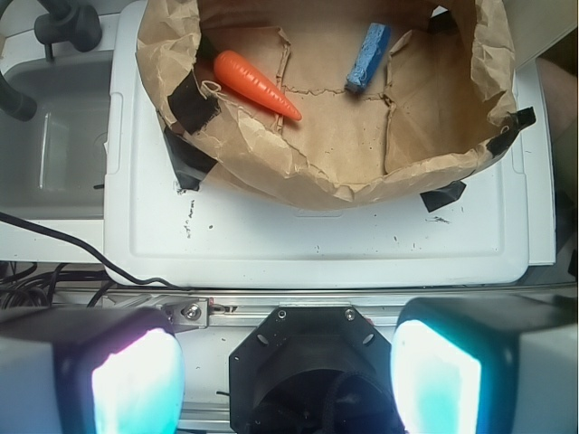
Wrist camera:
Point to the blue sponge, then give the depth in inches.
x=368, y=57, 10.3 in

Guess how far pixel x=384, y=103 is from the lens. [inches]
11.3 in

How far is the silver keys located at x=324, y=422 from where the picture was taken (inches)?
not found

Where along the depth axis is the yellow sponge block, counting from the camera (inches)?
can't see any yellow sponge block

